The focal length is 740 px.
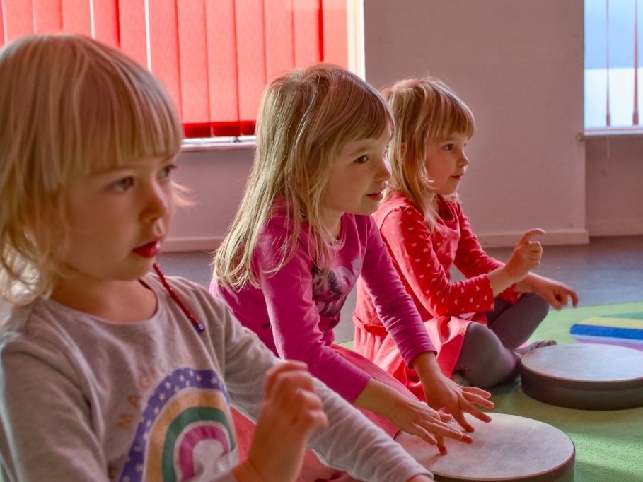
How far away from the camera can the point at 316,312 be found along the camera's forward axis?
1193mm

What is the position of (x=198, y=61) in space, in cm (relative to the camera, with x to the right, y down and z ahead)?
(-61, -89, 367)

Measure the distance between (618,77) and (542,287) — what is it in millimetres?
2288

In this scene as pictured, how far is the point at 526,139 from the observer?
3565 mm

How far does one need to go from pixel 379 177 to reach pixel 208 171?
269 cm

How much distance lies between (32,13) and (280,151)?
286cm

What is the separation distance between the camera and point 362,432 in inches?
31.4

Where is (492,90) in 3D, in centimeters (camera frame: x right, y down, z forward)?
(82, -72, 352)

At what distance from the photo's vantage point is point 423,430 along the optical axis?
987mm

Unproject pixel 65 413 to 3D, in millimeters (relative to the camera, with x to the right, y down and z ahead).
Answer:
(-212, 143, 612)

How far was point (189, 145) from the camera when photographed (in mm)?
3796

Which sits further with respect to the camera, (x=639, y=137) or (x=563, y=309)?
(x=639, y=137)

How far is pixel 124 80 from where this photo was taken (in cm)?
65

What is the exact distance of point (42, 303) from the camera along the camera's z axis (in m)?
0.67

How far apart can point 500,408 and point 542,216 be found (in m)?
2.19

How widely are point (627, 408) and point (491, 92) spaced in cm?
224

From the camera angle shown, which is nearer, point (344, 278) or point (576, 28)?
point (344, 278)

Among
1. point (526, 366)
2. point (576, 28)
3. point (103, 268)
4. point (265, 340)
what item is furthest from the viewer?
point (576, 28)

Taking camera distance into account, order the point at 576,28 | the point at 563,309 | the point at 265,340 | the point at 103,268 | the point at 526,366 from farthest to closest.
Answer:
the point at 576,28 → the point at 563,309 → the point at 526,366 → the point at 265,340 → the point at 103,268

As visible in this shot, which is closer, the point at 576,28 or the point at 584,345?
the point at 584,345

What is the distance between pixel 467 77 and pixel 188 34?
1.38 meters

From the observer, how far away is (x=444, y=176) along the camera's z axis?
1698 millimetres

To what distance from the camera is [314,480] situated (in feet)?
3.90
